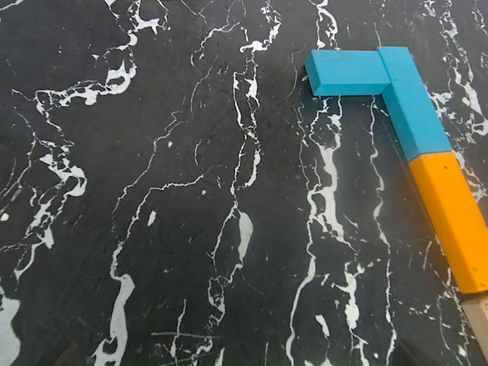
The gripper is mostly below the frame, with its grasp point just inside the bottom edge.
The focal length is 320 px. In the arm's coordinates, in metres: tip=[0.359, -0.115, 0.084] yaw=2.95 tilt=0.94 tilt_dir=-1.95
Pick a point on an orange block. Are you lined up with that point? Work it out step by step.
Orange block: pixel (470, 248)
Going straight down, the gripper lands at: (202, 350)
Gap right in the image ≈ 0.162 m
Gap up in the image ≈ 0.052 m
Image right, in the arm's axes = (cos(yaw), sin(yaw)) = (cos(2.95), sin(2.95)) = (-0.982, 0.190)
Image up, in the arm's axes = (-sin(yaw), cos(yaw)) = (-0.190, -0.982)
Move = gap right * image right + gap up * image up = 0.162 * (-0.982, 0.190) + 0.052 * (-0.190, -0.982) = (-0.169, -0.020) m
Goal = tip + move = (0.359, -0.115) + (-0.169, -0.020) = (0.190, -0.135) m
Length of the move = sqrt((-0.169)^2 + (-0.020)^2) = 0.170 m
Lined up (within 0.02 m)? 0.170 >= 0.02, so no
